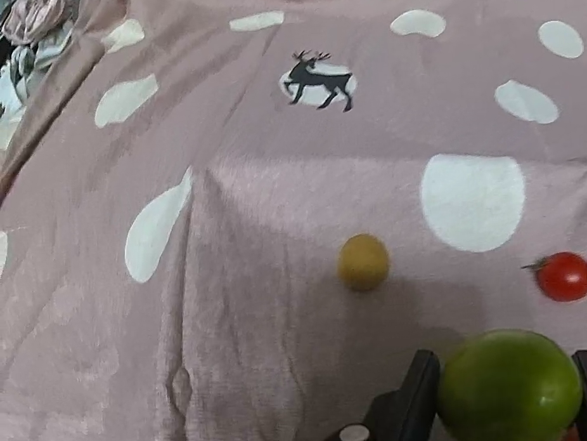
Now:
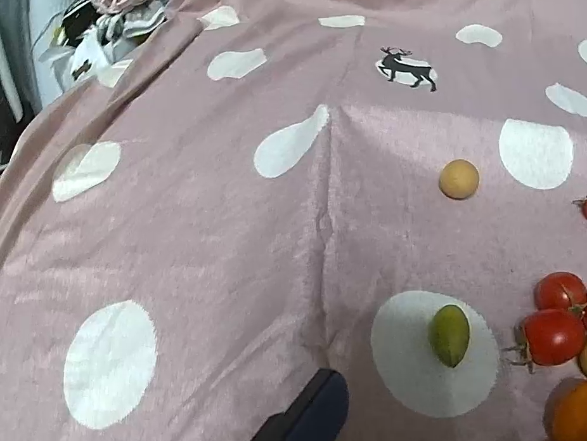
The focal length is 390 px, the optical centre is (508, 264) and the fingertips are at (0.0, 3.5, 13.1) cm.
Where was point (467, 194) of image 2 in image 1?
[374, 282]
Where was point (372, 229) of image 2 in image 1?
[243, 372]
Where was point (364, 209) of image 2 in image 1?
[229, 344]
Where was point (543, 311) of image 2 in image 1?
out of view
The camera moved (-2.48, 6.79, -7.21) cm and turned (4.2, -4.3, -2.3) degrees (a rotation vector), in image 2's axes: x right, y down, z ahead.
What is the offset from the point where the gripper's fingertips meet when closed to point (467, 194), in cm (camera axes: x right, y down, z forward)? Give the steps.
Same point in image 1: (374, 282)
Lens distortion: small
With the camera's turn undone = (374, 282) rotated by (-4.2, 4.3, 2.3) degrees = (404, 305)
Shift in y = 305 - 194 = 111 px
Pixels from centre = 305 - 264 = 41 px
Depth = (focal length × move down - pixels from centre × move ahead) / shift = (390 × 6.79 - 41 × (-7.21)) / 111 = (2648.1 - (-295.61)) / 111 = 2943.71 / 111 = 26.5 cm
Right of the camera = (x - centre x) × depth / focal length = (467 - 508) × 26.5 / 390 = -2.8 cm
Down from the camera = (y - centre y) × depth / focal length = (194 - 264) × 26.5 / 390 = -4.8 cm
Offset = (right, down, depth) - fingertips = (-2.8, -4.8, 26.5) - (0.0, 3.5, 13.1) = (-2.8, -8.3, 13.4) cm
Would closing now pinch that exact spot? no
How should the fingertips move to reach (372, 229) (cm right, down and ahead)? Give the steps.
Same point in image 1: (243, 372)
Lens distortion: too large to triangulate
Depth by eye ≈ 20.4 cm
Right of the camera ≈ -7.5 cm
Down from the camera ≈ -1.9 cm
Offset = (right, down, depth) - fingertips = (-7.5, -1.9, 20.4) - (0.0, 3.5, 13.1) = (-7.5, -5.4, 7.3) cm
Would closing now pinch that exact spot? no
